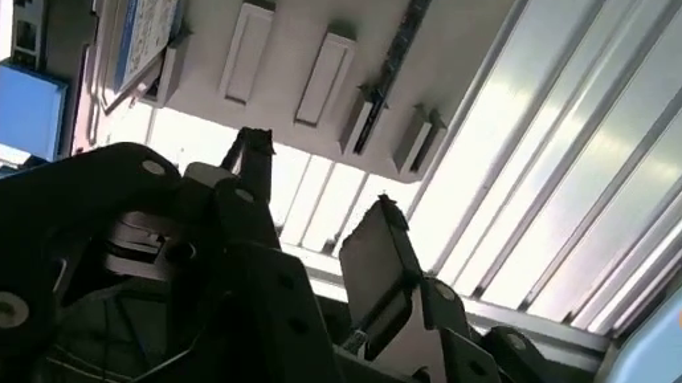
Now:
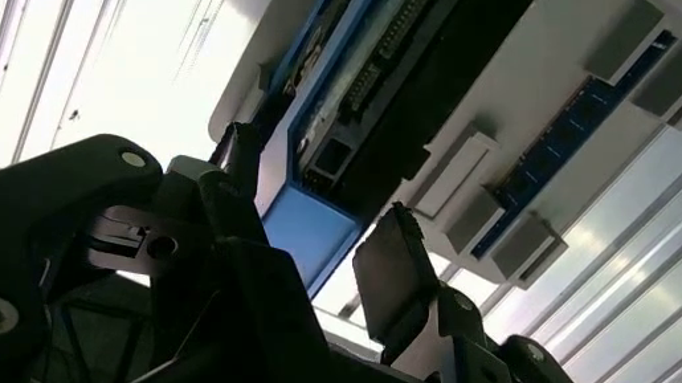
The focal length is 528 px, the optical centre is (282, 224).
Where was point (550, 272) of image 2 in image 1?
[461, 165]
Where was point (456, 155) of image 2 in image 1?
[318, 60]
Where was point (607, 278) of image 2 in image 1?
[522, 164]
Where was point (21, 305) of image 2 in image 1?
on the gripper
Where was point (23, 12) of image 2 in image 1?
out of view
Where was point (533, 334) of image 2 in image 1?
[464, 232]
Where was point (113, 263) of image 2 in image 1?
on the gripper
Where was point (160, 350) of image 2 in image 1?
on the gripper
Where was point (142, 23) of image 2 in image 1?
out of view
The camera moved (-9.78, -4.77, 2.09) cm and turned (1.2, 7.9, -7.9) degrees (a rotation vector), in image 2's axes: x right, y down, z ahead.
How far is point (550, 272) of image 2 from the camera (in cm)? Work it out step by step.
Same point in image 1: (461, 165)
Lens distortion: small
With the camera's turn undone = (461, 165) rotated by (-1.2, -7.9, 7.9) degrees = (388, 197)
Parallax in x = 388 − 550 = -162 px
Pixels from centre = 388 − 282 = 106 px
Depth = (focal length × move right − pixels from centre × move ahead) ÷ parallax = (528 × (-9.78) − 106 × 2.09) ÷ (-162) = (-5163.84 − 221.54) ÷ (-162) = -5385.38 ÷ (-162) = 33.2 cm
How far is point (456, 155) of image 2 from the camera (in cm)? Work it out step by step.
Same point in image 1: (318, 60)
Lens distortion: small
With the camera's turn undone = (318, 60) rotated by (-1.2, -7.9, 7.9) degrees = (267, 74)
Parallax in x = 267 − 456 = -189 px
Pixels from centre = 267 − 282 = -15 px
Depth = (focal length × move right − pixels from centre × move ahead) ÷ parallax = (528 × (-9.78) − (-15) × 2.09) ÷ (-189) = (-5163.84 − (-31.35)) ÷ (-189) = -5132.49 ÷ (-189) = 27.2 cm
